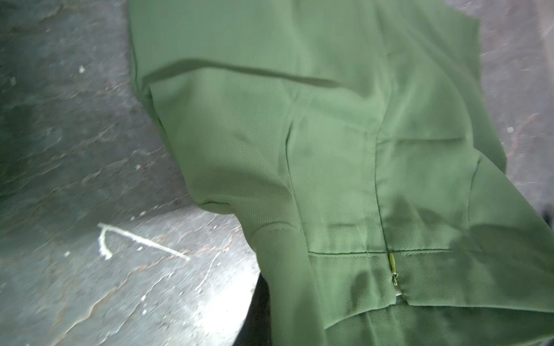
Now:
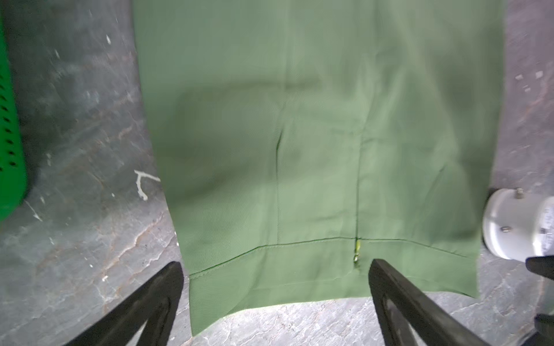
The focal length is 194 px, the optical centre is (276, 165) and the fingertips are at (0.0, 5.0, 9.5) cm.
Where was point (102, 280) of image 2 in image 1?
out of view
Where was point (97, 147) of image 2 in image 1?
[52, 195]
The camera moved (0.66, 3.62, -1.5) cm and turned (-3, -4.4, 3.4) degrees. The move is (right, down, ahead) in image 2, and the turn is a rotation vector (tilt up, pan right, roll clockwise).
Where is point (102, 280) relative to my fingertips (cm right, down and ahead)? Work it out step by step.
In image 1: out of view, so can't triangulate
Depth ≈ 16.3 cm
Right of the camera ≈ -14.6 cm
Down from the camera ≈ 9.1 cm
Offset = (right, down, depth) - fingertips = (-14.6, 9.1, 16.3) - (0.0, 5.0, 9.5) = (-14.6, 4.1, 6.8) cm
Is that point where the fingertips would close? no
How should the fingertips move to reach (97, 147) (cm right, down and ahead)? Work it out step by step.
In image 1: (52, 195)
Lens distortion: small
Corrected for the turn = (52, 195) rotated by (3, 4.4, -3.4) degrees = (87, 194)
Parallax in y = 194 - 147 = 47 px
Pixels from centre = 194 - 165 = 29 px
Depth = (focal length · move down - pixels from centre · move ahead) / parallax = (194 · 3.62 - 29 · (-1.5)) / 47 = (702.28 - (-43.5)) / 47 = 745.78 / 47 = 15.9 cm
Right of the camera = (x - centre x) · depth / focal length = (97 - 276) · 15.9 / 194 = -14.7 cm
Down from the camera = (y - centre y) · depth / focal length = (147 - 165) · 15.9 / 194 = -1.5 cm
Offset = (right, down, depth) - fingertips = (-14.7, -1.5, 15.9) - (0.0, 5.0, 9.5) = (-14.7, -6.5, 6.4) cm
Is that point where the fingertips would close? no
